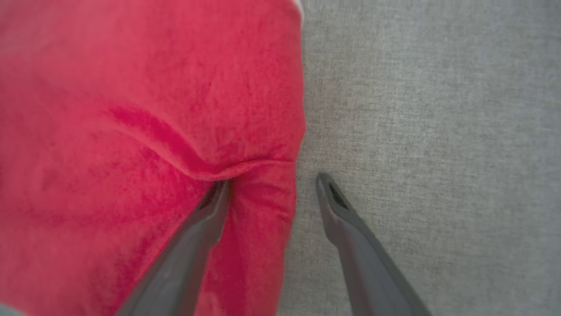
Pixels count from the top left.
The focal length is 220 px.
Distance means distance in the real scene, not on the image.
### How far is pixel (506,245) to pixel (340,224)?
0.077 metres

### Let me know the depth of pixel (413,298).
0.053 metres

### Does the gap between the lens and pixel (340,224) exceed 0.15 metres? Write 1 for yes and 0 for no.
0

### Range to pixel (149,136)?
0.111 metres

